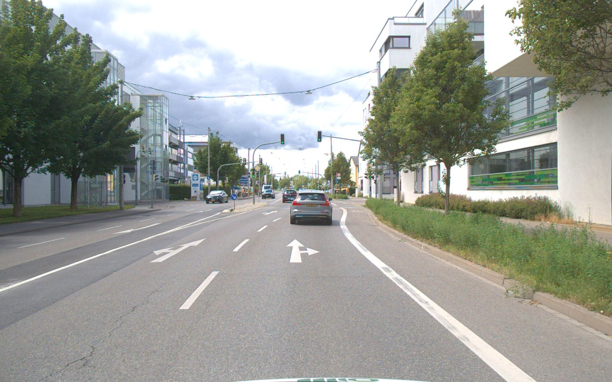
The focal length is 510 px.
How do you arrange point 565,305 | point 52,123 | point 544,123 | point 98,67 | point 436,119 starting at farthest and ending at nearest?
point 98,67 > point 52,123 > point 544,123 > point 436,119 > point 565,305

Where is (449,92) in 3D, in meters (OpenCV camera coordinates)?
(4.99, -3.27, 18.55)

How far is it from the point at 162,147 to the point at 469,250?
65.7 m

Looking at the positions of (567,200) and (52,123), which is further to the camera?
(52,123)

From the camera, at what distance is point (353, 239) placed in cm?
1613

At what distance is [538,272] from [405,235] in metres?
8.43

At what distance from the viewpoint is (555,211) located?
74.2 ft

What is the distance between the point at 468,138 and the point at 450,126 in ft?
4.12

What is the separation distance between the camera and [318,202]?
2152 centimetres

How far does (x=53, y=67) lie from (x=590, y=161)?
3310 centimetres

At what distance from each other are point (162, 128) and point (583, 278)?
69642 millimetres

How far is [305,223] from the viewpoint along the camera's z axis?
23420 mm

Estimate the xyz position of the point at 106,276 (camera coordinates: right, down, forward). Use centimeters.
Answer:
(-362, 149, 911)

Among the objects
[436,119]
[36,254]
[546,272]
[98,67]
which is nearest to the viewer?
[546,272]

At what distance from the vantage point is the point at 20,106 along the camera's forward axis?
25.2m

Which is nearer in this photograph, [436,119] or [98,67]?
[436,119]

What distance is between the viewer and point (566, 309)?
21.9 ft

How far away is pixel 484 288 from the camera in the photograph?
26.9ft

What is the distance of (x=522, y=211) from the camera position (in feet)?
80.1

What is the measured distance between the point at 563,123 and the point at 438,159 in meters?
8.90

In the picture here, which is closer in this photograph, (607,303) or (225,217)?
(607,303)

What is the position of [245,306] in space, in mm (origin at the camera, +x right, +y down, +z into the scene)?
(-875, 1500, 6846)

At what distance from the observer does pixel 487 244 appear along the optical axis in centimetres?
1014
